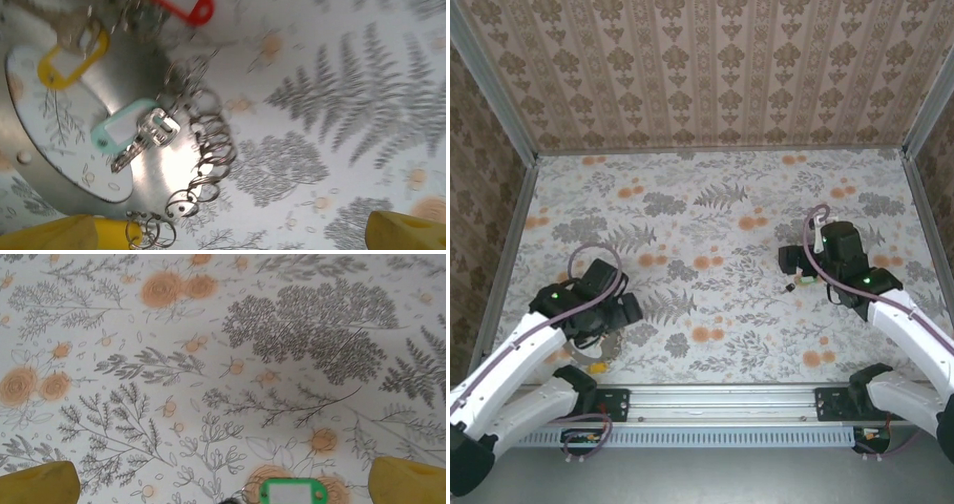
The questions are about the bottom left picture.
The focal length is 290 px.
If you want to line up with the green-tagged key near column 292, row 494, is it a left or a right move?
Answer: right
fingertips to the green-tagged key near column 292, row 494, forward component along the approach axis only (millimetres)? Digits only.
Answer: 84
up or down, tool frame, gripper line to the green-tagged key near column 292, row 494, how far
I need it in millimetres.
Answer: down: 109
